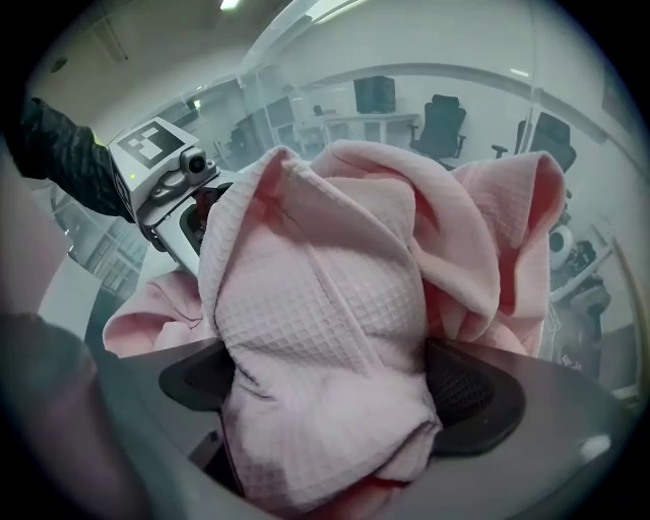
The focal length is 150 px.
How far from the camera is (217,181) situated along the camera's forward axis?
0.426 ft

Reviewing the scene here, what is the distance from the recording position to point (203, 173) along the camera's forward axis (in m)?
0.113
